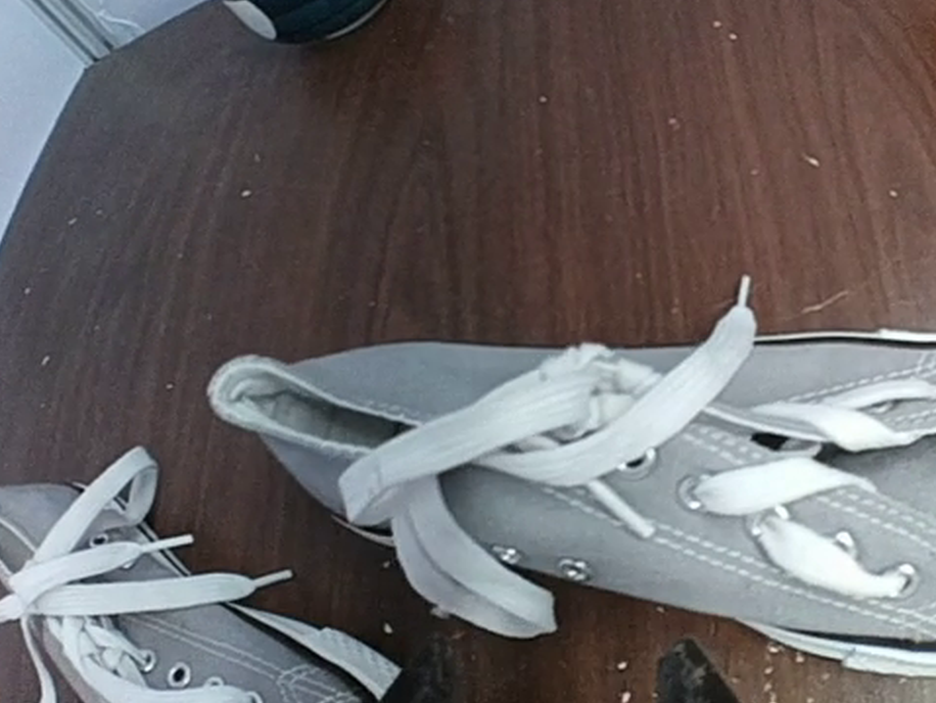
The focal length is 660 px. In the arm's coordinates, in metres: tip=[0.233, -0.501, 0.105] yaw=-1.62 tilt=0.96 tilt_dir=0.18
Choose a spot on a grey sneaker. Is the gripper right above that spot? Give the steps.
Grey sneaker: pixel (923, 504)
Going straight down, the gripper lands at: (654, 661)
Error right in the image: about 0.069 m
Error up in the image: about 0.028 m
Image right, in the arm's axes = (cos(yaw), sin(yaw)) = (cos(-1.62), sin(-1.62)) = (-0.049, -0.999)
Image up, in the arm's axes = (-sin(yaw), cos(yaw)) = (0.999, -0.049)
Move = error right * image right + error up * image up = 0.069 * (-0.049, -0.999) + 0.028 * (0.999, -0.049) = (0.025, -0.070) m
New position = tip + move = (0.233, -0.501) + (0.025, -0.070) = (0.258, -0.571) m
Distance to move = sqrt(0.025^2 + (-0.070)^2) = 0.074 m
Lined up (within 0.02 m)? 0.074 >= 0.02, so no
